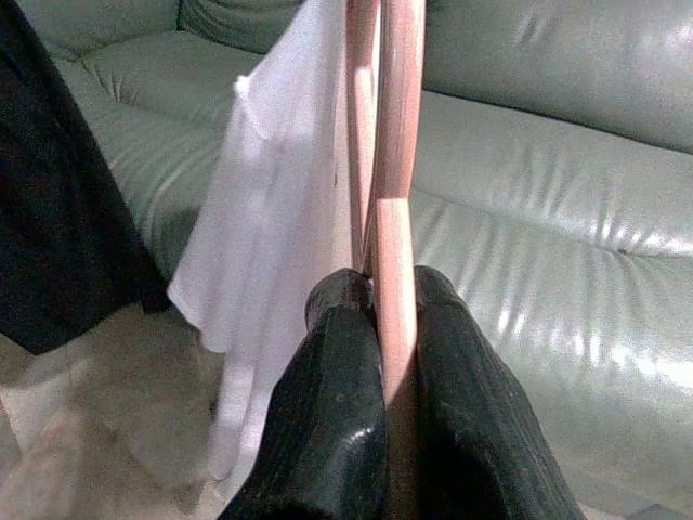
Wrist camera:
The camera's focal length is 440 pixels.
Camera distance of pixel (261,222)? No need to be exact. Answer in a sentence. Seen from the camera, pixel (261,222) lies at a depth of 338 millimeters.
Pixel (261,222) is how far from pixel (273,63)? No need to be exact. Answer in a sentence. Going straight from pixel (273,63) to pixel (261,222) covers 115 millimeters.
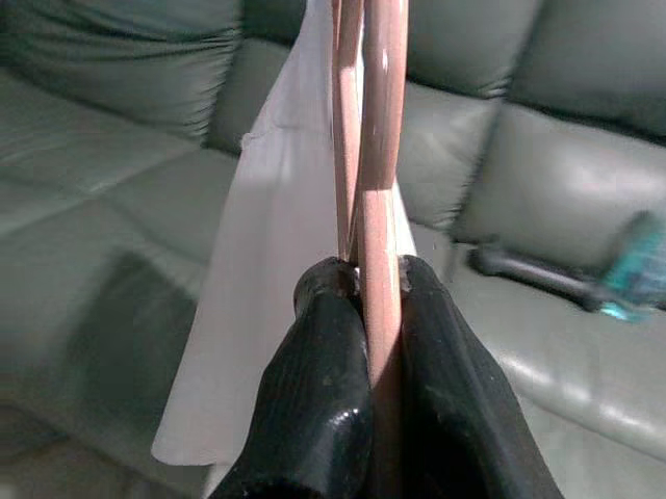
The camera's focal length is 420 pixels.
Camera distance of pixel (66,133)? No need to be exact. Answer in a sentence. Seen from the camera, pixel (66,133) lies at a depth of 794 millimeters.
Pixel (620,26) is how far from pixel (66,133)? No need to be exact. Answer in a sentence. Going straight from pixel (66,133) to pixel (620,26) covers 1063 millimeters.
